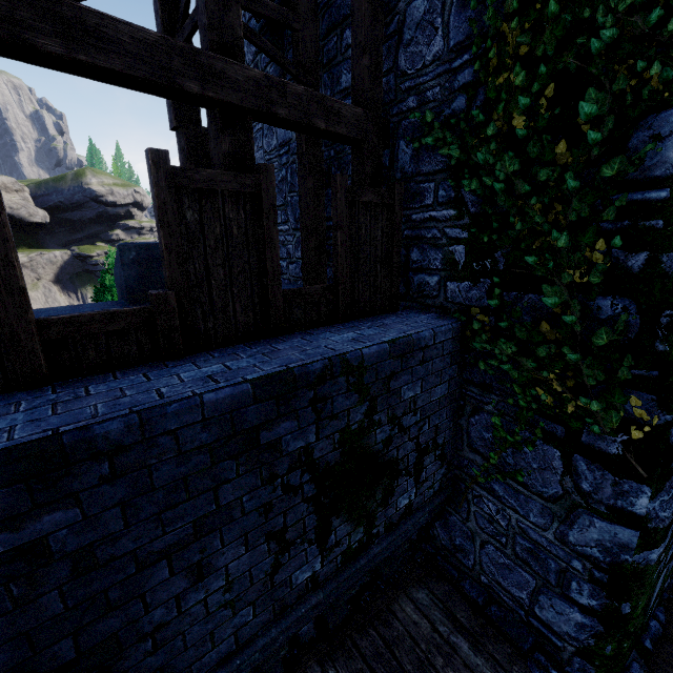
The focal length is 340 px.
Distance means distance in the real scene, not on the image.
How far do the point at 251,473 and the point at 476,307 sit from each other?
319cm

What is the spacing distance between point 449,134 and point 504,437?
3.69 meters

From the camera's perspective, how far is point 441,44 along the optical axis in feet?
13.1

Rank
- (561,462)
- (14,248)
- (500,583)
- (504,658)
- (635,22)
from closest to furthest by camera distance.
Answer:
(14,248) < (635,22) < (561,462) < (504,658) < (500,583)

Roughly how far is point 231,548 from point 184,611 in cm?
51

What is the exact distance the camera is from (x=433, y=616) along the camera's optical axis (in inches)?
181

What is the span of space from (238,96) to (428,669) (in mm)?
6699

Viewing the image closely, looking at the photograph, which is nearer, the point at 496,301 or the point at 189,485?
the point at 189,485

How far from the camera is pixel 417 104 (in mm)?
4391

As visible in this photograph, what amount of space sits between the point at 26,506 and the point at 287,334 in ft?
7.92

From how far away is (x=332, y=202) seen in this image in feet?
12.7

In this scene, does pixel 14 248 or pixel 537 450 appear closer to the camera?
pixel 14 248

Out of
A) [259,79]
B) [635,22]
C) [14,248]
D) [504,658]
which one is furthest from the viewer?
[504,658]

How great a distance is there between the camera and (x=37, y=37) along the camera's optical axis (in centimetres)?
229

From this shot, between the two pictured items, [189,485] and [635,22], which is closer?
[189,485]

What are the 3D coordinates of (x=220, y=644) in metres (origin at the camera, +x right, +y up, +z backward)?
(-0.98, -2.59, -2.83)

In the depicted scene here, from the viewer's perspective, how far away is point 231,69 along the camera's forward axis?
126 inches

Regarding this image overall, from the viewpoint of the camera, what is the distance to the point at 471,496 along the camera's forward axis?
15.5ft

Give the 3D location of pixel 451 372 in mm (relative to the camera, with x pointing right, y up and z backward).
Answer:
(1480, -466, -4324)

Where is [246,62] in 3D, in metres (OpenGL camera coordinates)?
(-2.21, 6.75, -8.29)

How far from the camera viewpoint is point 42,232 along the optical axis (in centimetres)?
6775

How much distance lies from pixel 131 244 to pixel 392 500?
18.0 feet

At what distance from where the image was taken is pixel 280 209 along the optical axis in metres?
8.11
